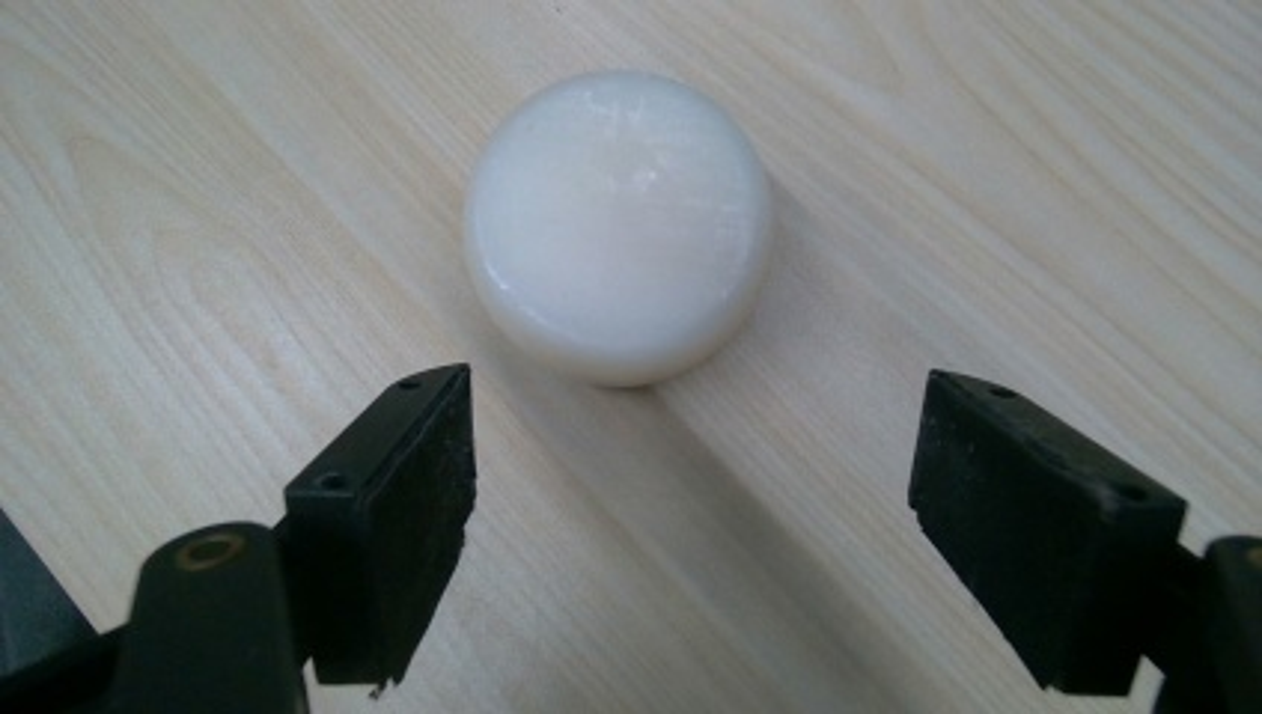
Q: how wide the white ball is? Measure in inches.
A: 2.4 inches
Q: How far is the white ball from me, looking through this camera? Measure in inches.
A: 5.1 inches
